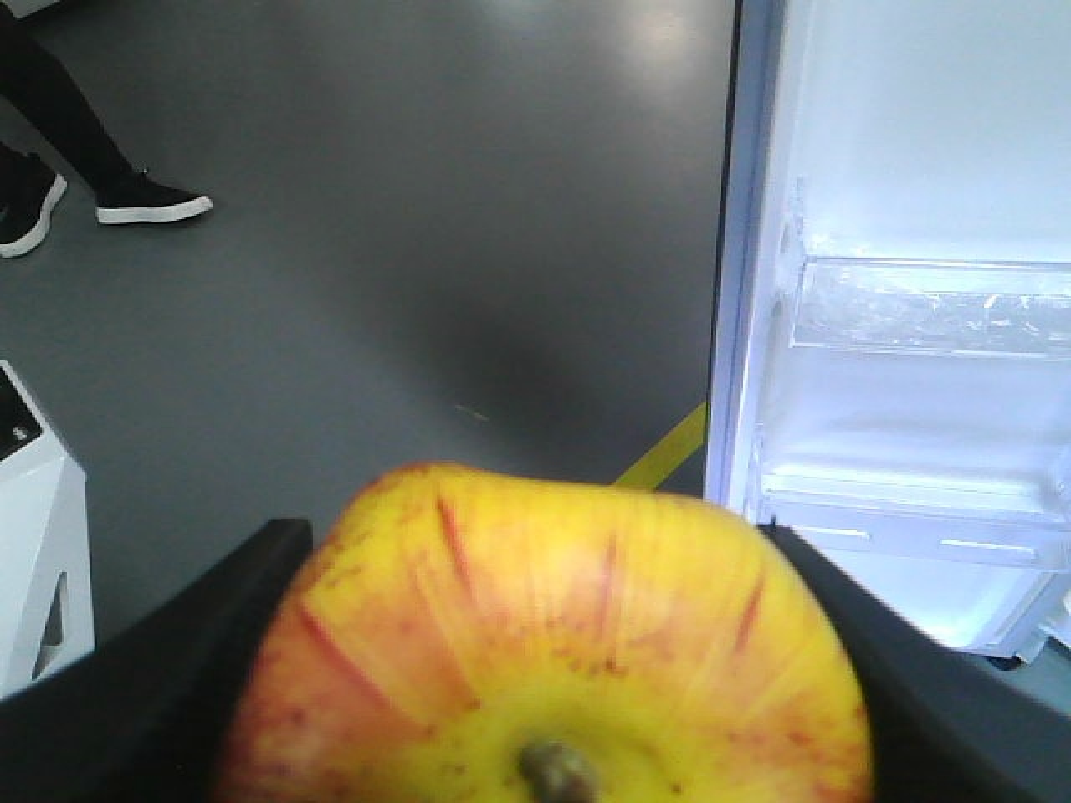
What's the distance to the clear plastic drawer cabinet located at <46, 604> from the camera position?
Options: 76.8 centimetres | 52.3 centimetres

52.3 centimetres

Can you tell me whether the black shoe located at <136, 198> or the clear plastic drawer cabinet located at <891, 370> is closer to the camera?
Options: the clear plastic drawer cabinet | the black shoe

the clear plastic drawer cabinet

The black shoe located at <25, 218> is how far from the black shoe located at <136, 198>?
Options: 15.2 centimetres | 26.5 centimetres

26.5 centimetres

